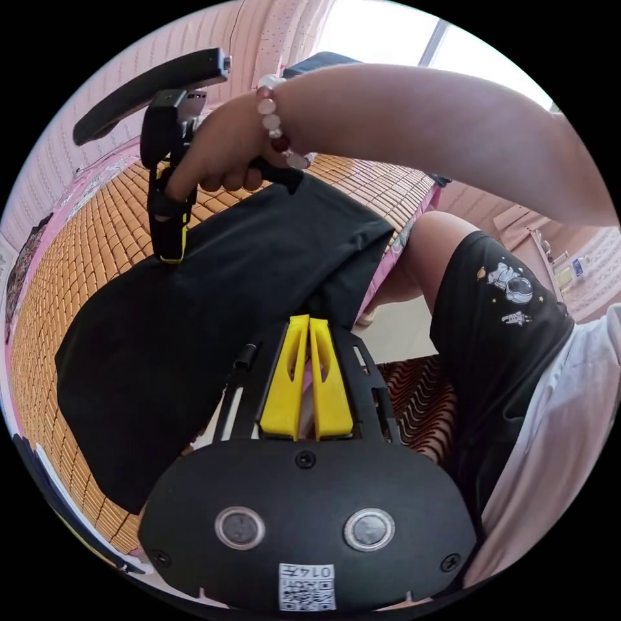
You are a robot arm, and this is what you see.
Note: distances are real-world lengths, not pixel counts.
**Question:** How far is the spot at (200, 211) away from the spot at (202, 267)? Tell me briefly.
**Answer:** Close to 13.4 centimeters.

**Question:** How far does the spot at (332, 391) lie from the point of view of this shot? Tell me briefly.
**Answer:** I'd say 7.5 centimeters.

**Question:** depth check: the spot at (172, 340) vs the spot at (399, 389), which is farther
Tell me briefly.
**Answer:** That would be the spot at (399, 389).

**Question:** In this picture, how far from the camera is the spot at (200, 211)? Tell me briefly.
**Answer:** It's 24.2 centimeters away.

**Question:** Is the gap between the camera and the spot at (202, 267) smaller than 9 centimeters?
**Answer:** no

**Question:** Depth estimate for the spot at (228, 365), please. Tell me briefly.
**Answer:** Somewhere near 17.0 centimeters.

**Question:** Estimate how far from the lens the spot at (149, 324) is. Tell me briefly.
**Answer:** Depth: 15.7 centimeters.

